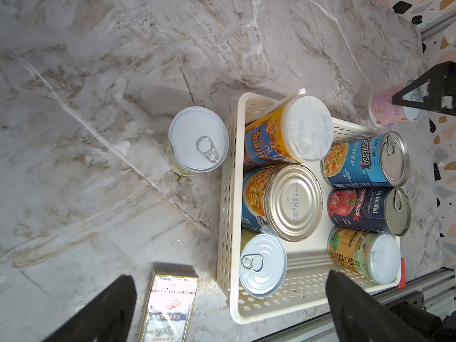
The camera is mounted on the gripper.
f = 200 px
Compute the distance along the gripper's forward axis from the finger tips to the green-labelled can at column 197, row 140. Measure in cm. 16.6 cm
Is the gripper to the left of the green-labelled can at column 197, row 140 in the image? no
